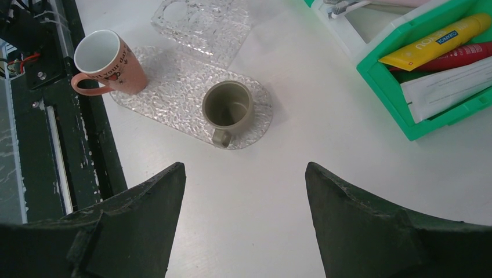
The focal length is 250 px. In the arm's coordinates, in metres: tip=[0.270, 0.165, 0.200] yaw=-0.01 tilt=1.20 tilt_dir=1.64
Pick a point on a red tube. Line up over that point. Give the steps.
Red tube: at (470, 53)
Going straight down, the gripper lands at: (272, 193)
Offset right in the picture: about 0.253 m
Offset up in the picture: about 0.165 m
Picture right, in the arm's axes = (cos(yaw), sin(yaw)) = (cos(-0.01), sin(-0.01)) = (1.000, -0.010)
Picture up, in the arm's axes = (-sin(yaw), cos(yaw)) = (0.010, 1.000)
Move = offset right * picture right + offset up * picture up = 0.253 * (1.000, -0.010) + 0.165 * (0.010, 1.000) = (0.255, 0.162) m
New position = tip + move = (0.270, 0.165) + (0.255, 0.162) = (0.525, 0.327) m
Length of the move = sqrt(0.255^2 + 0.162^2) = 0.302 m
Lined up before the move (within 0.02 m)? 0.302 >= 0.02, so no
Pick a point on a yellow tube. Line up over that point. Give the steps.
Yellow tube: at (445, 40)
Going straight down, the gripper lands at: (272, 193)
Offset right in the picture: about 0.213 m
Offset up in the picture: about 0.171 m
Picture right, in the arm's axes = (cos(yaw), sin(yaw)) = (cos(-0.01), sin(-0.01)) = (1.000, -0.010)
Picture up, in the arm's axes = (-sin(yaw), cos(yaw)) = (0.010, 1.000)
Move = offset right * picture right + offset up * picture up = 0.213 * (1.000, -0.010) + 0.171 * (0.010, 1.000) = (0.215, 0.169) m
New position = tip + move = (0.270, 0.165) + (0.215, 0.169) = (0.485, 0.334) m
Length of the move = sqrt(0.215^2 + 0.169^2) = 0.273 m
Lined up before the move (within 0.02 m)? 0.273 >= 0.02, so no
